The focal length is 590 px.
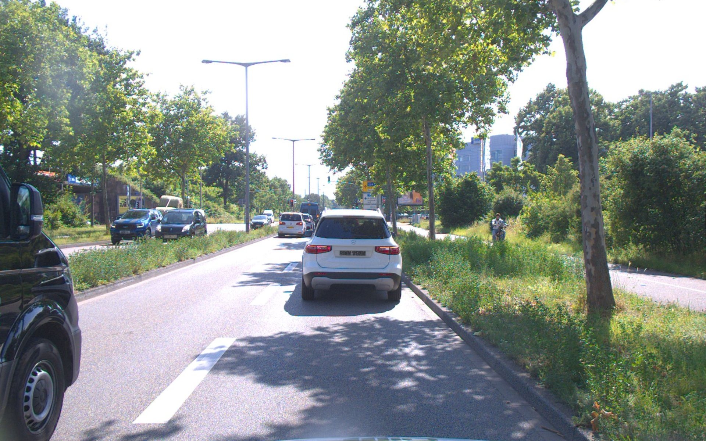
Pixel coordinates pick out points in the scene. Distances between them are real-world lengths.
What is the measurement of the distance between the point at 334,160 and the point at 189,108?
57.0ft

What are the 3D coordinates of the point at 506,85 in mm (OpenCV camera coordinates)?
(6459, -5454, 25914)

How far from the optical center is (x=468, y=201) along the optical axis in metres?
53.8

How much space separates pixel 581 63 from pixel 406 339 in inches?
180

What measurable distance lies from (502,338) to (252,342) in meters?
2.89

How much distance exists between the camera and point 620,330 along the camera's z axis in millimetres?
7251

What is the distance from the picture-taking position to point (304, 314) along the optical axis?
9369 millimetres

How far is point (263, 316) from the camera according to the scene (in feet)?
29.6

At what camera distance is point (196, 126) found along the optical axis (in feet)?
170

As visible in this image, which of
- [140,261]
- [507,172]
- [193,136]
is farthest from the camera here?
[507,172]

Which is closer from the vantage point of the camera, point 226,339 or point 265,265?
point 226,339

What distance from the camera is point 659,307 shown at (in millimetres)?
9778

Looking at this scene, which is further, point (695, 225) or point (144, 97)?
point (144, 97)

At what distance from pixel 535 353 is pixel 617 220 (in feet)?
52.4

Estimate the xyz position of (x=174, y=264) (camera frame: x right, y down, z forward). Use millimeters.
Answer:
(-5054, 1247, 16267)

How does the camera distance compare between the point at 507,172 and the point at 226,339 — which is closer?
the point at 226,339

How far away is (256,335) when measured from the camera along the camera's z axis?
764 centimetres

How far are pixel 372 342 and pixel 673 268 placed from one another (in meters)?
13.1

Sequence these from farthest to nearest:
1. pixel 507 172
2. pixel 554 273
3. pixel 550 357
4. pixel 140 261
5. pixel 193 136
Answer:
1. pixel 507 172
2. pixel 193 136
3. pixel 140 261
4. pixel 554 273
5. pixel 550 357

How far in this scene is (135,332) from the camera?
7706 millimetres

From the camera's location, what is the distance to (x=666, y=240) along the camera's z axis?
2040 centimetres

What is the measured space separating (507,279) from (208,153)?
43369 mm

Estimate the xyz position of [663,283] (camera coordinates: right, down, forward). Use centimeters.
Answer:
(714, 148, 1393)
